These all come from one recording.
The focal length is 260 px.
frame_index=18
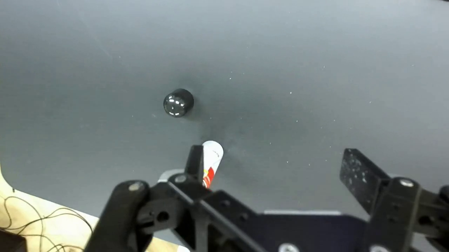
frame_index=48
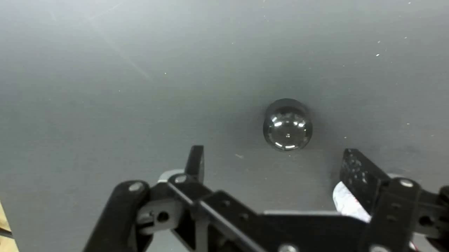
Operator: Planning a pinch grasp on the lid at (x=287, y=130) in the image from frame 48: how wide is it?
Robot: ~51 millimeters
